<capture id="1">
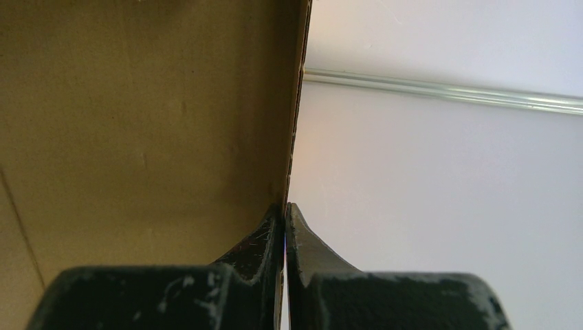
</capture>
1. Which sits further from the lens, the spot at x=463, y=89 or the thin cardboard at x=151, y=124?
The spot at x=463, y=89 is the farther one.
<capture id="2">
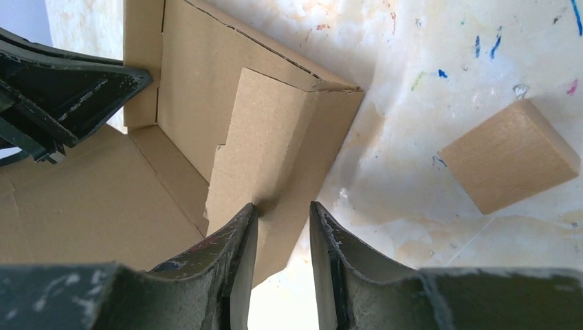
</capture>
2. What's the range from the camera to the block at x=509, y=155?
8 cm from the camera.
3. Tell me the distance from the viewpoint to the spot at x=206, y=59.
Looks like 21 cm.
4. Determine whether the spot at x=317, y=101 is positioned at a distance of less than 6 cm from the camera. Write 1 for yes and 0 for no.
0
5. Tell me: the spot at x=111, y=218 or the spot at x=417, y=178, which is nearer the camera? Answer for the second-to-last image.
Pretty sure it's the spot at x=111, y=218.
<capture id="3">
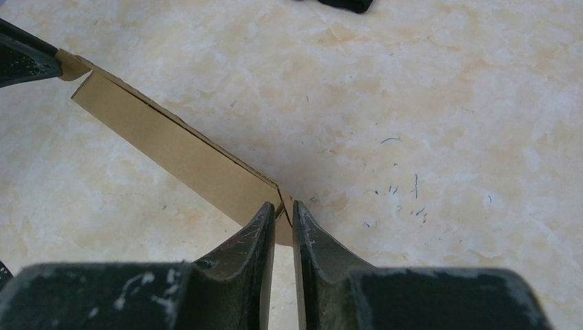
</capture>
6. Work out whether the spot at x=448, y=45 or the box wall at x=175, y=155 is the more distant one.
Farther: the spot at x=448, y=45
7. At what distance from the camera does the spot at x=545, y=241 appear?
It's about 26 cm away.
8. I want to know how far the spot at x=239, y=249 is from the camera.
That's 9 cm.
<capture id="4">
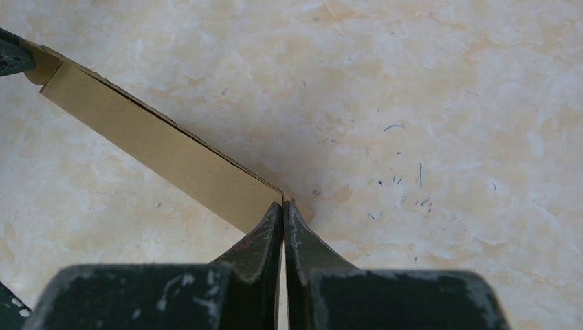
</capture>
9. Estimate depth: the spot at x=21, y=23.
The depth is 40 cm.
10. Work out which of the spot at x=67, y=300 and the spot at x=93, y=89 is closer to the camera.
The closer one is the spot at x=67, y=300.
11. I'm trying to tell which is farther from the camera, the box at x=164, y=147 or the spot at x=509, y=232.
Farther: the spot at x=509, y=232
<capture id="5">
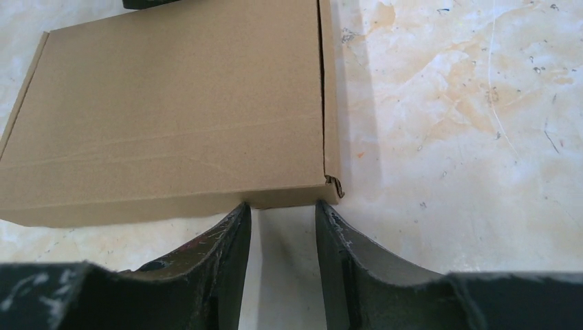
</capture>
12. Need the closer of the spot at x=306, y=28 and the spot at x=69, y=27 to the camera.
The spot at x=306, y=28.
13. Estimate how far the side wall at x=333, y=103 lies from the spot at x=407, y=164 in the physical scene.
5 cm or so.
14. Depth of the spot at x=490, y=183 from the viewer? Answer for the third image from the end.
Its depth is about 28 cm.
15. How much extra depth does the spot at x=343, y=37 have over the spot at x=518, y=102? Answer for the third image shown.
Depth difference is 6 cm.
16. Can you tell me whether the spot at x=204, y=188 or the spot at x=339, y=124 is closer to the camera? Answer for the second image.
The spot at x=339, y=124.
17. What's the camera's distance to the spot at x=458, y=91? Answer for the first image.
Looks like 74 cm.
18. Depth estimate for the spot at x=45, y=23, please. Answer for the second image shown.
Roughly 56 cm from the viewpoint.
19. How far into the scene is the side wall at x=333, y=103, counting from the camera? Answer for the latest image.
It's 15 cm away.
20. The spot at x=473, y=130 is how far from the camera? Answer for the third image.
30 cm or so.
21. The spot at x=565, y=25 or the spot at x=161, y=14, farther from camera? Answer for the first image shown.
The spot at x=565, y=25 is further away.
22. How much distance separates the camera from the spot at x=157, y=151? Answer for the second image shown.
26 cm, roughly.
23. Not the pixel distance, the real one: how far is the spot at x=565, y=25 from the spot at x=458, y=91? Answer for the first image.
About 23 cm apart.
